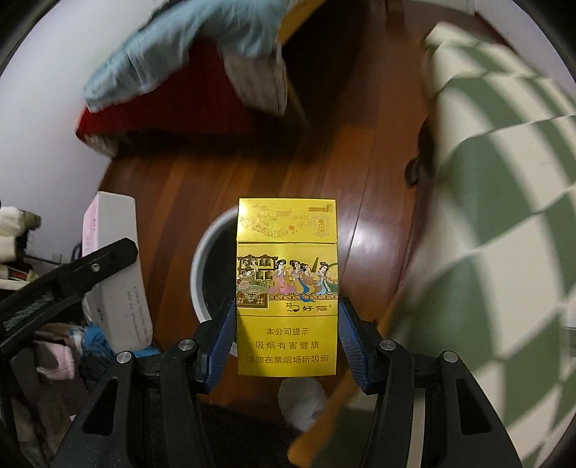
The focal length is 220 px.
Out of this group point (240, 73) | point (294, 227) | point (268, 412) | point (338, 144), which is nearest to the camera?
point (294, 227)

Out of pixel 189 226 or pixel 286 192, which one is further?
pixel 189 226

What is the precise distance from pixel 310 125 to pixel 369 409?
787mm

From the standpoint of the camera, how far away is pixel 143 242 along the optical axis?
0.872 meters

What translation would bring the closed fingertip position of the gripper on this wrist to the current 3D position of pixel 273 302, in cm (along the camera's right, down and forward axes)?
(-0.8, -0.5, -1.2)

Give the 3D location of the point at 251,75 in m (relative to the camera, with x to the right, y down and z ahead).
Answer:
(-0.084, -0.401, 0.411)

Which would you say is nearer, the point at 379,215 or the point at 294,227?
the point at 294,227

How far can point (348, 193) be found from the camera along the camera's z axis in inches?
23.28

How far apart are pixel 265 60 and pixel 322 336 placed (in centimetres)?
52.9

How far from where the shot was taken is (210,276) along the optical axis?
1.278 feet

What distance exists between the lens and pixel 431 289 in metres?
0.120

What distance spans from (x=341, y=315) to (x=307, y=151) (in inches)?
25.77

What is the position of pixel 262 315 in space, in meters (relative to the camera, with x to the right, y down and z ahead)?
(-0.013, 0.039, 0.116)

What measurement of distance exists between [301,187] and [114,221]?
0.570 metres

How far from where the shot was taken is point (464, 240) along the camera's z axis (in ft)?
0.345

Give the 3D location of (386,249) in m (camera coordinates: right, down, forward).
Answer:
(0.252, 0.013, 0.521)

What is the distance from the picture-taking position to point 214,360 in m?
0.074

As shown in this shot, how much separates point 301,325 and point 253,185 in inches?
25.60

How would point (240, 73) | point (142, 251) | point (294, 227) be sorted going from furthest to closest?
point (142, 251) > point (240, 73) > point (294, 227)

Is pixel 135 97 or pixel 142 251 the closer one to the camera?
pixel 135 97

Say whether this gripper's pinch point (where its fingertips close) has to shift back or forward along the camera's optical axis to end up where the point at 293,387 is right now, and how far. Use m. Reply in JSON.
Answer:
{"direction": "forward", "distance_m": 0.339}

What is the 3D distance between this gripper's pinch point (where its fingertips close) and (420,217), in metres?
0.442

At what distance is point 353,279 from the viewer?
0.534 m

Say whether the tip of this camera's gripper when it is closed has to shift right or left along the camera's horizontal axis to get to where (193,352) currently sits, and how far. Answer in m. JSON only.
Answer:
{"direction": "left", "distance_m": 0.036}

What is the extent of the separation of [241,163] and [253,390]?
75.5 centimetres

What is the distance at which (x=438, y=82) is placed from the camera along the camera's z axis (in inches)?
5.71

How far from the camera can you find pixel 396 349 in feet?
0.237
